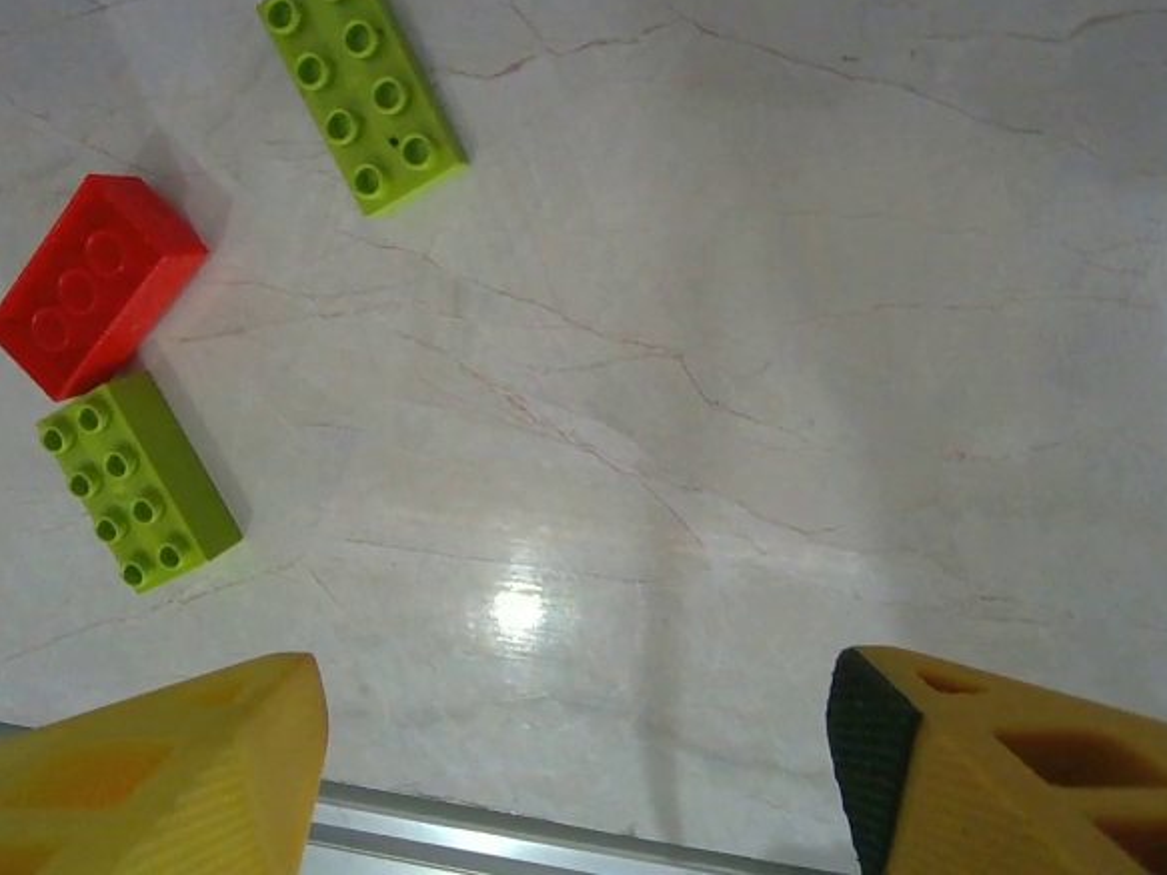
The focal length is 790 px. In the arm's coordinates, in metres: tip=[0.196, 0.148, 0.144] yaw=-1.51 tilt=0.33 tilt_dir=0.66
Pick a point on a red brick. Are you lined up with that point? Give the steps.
Red brick: at (95, 285)
Going straight down, the gripper lands at: (664, 433)
Gap right in the image ≈ -0.162 m
Gap up in the image ≈ 0.043 m
Image right, in the arm's axes = (cos(yaw), sin(yaw)) = (cos(-1.51), sin(-1.51)) = (0.061, -0.998)
Image up, in the arm's axes = (-sin(yaw), cos(yaw)) = (0.998, 0.061)
Move = gap right × image right + gap up × image up = -0.162 × (0.061, -0.998) + 0.043 × (0.998, 0.061) = (0.033, 0.164) m
New position = tip + move = (0.196, 0.148) + (0.033, 0.164) = (0.229, 0.312) m
Length of the move = √(0.033² + 0.164²) = 0.167 m
Lined up (within 0.02 m)? 0.167 ≥ 0.02, so no
